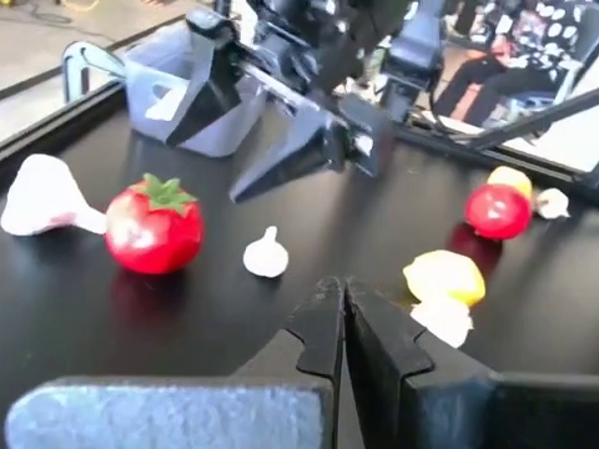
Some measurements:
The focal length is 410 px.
If you pull the toy lemon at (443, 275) toward the centre of the photo, on which side of it are you, left or right? Answer: left
If the arm must approach the red tomato at (154, 228) from the side without crossing over the garlic bulb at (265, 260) in the image, should it come from the left or right? Answer: left
When passing the garlic bulb over to the toy lemon, does the object travel rightward in the photo? Answer: yes
If the camera can't move and both are equally far away, which of the garlic bulb or the red tomato at (154, 228) would need a more wide-angle setting to fill the picture? Answer: the red tomato
